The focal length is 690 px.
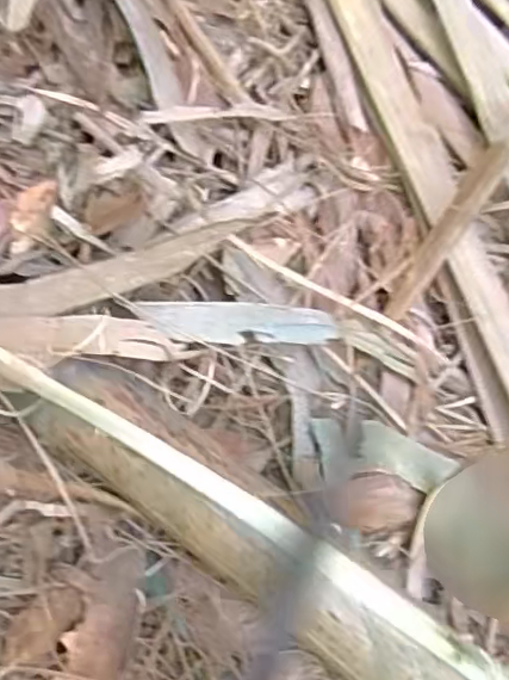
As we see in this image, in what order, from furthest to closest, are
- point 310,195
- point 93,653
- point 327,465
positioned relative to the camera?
1. point 310,195
2. point 327,465
3. point 93,653

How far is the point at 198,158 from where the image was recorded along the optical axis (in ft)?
1.67

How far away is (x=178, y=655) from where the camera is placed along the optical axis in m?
0.44

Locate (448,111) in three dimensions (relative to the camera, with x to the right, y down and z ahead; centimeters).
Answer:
(14.1, -16.4, 52.6)

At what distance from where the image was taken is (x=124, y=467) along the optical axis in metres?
0.41

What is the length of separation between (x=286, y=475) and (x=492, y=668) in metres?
0.17

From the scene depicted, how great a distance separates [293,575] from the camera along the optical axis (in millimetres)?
398

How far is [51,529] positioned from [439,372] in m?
0.30

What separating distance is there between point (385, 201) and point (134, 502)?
0.28 meters

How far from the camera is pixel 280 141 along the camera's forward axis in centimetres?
50.2

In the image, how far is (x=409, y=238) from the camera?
0.50m

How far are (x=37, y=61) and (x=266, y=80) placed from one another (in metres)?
0.17

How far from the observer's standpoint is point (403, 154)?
499 mm

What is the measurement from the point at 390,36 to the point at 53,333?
0.33 m

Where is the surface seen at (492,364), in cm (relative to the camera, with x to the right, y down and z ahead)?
(16.6, 1.9, 48.6)

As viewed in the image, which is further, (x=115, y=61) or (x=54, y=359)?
(x=115, y=61)

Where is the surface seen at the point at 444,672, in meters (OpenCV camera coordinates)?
(0.111, 0.195, 0.390)

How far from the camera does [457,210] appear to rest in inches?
17.94

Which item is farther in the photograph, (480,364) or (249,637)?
(480,364)

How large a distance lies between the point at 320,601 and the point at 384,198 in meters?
0.28

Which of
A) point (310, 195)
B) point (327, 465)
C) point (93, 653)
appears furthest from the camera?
point (310, 195)

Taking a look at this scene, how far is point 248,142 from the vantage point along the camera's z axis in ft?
1.66
